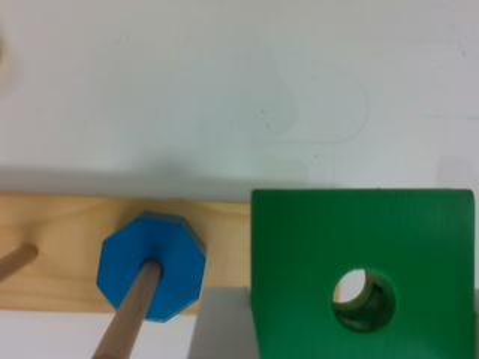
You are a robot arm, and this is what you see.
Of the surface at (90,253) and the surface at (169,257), the surface at (90,253) is lower.
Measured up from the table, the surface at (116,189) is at 0.000 m.
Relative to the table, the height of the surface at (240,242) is 0.019 m.
